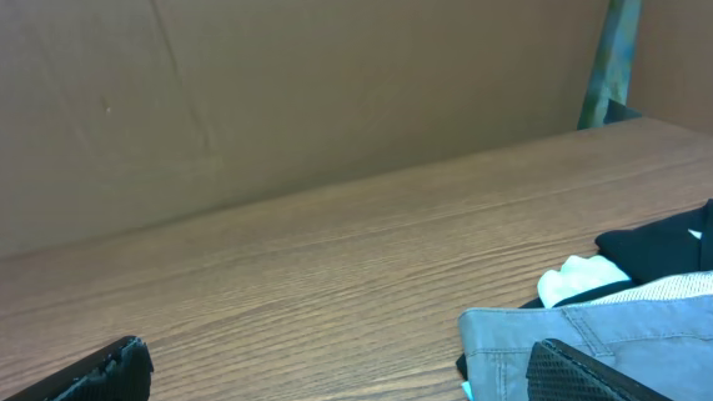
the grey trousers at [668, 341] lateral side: right
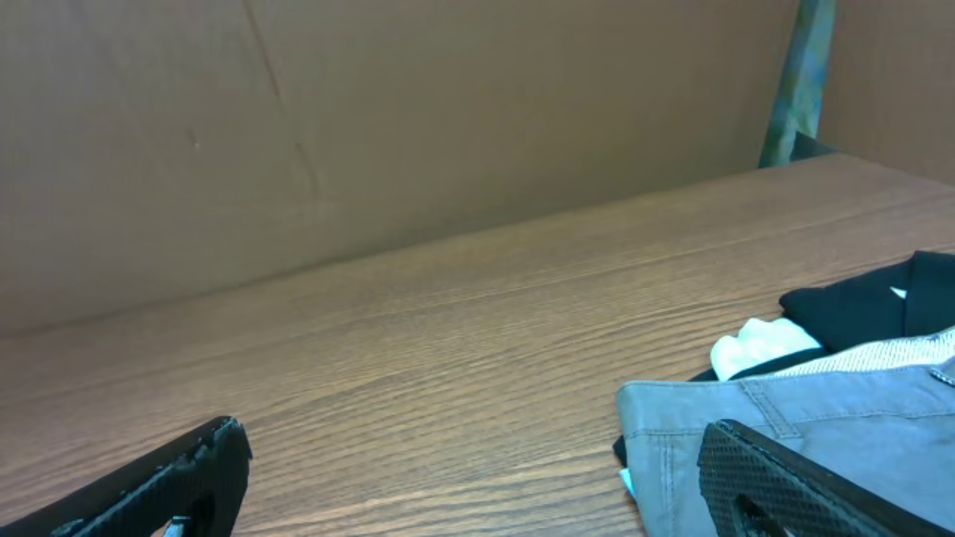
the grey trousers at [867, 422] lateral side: right
